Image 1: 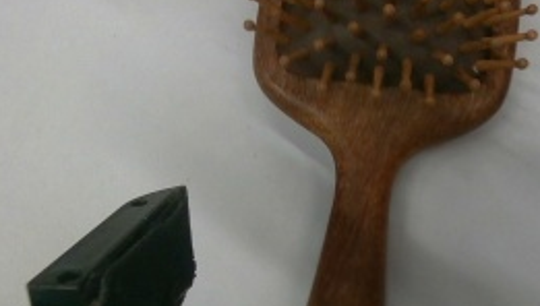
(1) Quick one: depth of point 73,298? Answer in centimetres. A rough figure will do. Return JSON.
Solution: {"estimate_cm": 6}
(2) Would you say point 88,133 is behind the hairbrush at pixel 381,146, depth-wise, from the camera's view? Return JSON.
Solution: {"estimate": true}
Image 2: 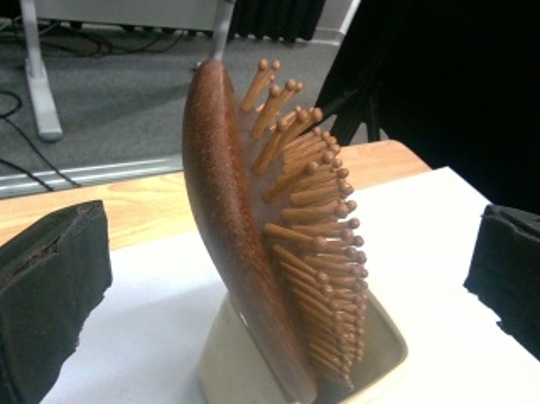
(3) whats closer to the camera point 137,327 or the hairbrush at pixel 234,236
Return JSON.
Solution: {"estimate": "hairbrush at pixel 234,236"}
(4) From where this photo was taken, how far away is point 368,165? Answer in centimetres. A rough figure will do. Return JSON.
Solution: {"estimate_cm": 54}
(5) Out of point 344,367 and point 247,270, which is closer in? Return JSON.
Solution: {"estimate": "point 247,270"}
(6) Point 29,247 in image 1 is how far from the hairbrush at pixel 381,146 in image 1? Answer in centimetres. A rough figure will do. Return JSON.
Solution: {"estimate_cm": 12}
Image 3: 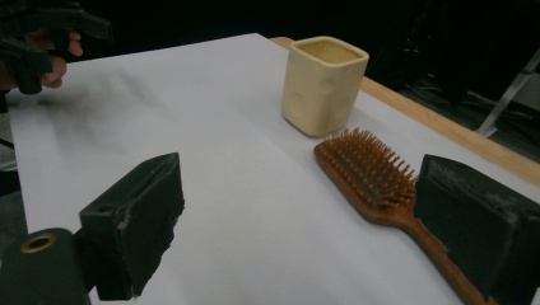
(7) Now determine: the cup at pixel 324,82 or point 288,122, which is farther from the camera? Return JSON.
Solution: {"estimate": "point 288,122"}
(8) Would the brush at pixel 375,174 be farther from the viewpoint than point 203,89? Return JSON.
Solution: {"estimate": false}
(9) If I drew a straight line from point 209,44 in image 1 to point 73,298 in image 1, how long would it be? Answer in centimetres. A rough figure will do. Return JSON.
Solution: {"estimate_cm": 12}
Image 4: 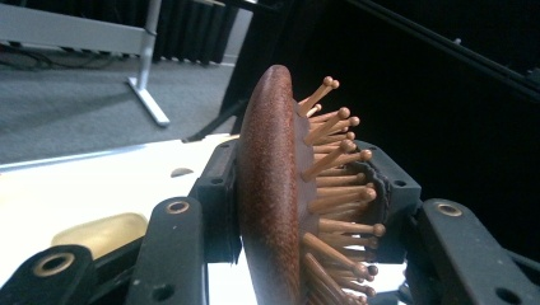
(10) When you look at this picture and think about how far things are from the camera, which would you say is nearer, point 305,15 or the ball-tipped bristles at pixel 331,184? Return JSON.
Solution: {"estimate": "ball-tipped bristles at pixel 331,184"}
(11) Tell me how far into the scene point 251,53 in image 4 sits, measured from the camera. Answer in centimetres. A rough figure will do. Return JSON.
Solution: {"estimate_cm": 142}
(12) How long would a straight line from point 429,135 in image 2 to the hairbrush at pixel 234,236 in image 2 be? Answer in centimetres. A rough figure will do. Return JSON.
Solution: {"estimate_cm": 144}
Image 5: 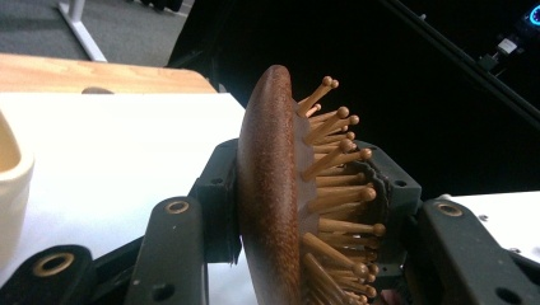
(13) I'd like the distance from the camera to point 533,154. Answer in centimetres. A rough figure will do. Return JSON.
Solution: {"estimate_cm": 84}
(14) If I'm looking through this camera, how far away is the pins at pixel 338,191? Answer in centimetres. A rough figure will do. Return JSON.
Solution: {"estimate_cm": 9}
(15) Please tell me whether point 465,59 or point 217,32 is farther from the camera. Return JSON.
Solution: {"estimate": "point 217,32"}
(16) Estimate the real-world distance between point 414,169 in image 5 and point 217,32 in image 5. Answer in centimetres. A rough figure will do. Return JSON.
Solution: {"estimate_cm": 107}
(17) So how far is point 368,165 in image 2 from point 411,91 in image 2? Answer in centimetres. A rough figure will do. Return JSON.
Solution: {"estimate_cm": 105}
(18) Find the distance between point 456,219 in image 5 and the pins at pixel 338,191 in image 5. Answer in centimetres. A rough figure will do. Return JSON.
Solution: {"estimate_cm": 3}
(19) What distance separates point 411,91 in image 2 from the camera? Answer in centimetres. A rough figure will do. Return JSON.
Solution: {"estimate_cm": 144}
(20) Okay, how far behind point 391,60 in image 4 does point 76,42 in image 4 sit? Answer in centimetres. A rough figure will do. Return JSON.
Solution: {"estimate_cm": 28}
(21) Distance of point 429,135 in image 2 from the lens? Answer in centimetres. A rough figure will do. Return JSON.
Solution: {"estimate_cm": 137}
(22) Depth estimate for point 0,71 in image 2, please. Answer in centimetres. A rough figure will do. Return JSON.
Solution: {"estimate_cm": 137}
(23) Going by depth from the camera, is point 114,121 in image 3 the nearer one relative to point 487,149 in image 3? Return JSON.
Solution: {"estimate": true}
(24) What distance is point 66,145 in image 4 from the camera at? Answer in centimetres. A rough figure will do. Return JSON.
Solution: {"estimate_cm": 121}
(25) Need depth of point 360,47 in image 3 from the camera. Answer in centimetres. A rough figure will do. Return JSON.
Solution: {"estimate_cm": 156}
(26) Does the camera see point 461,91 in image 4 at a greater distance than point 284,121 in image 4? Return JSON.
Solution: {"estimate": true}
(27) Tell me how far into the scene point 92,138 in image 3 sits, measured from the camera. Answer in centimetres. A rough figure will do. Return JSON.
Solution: {"estimate_cm": 35}
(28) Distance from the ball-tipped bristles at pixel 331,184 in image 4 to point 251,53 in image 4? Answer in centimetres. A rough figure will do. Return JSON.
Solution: {"estimate_cm": 143}
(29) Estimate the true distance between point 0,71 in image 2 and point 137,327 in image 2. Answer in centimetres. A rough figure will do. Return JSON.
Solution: {"estimate_cm": 158}
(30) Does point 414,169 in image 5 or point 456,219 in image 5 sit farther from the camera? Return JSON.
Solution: {"estimate": "point 414,169 in image 5"}
